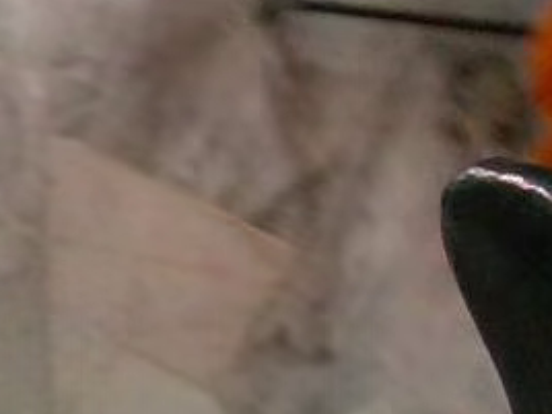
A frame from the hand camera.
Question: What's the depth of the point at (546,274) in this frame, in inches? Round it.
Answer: 3 in

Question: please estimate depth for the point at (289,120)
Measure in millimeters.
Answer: 1075 mm

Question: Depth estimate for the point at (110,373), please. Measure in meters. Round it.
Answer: 0.84 m

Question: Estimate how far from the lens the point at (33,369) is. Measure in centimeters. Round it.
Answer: 83 cm

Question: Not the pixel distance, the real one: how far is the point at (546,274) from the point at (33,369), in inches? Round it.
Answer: 32 in

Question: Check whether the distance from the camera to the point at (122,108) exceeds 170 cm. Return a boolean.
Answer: false

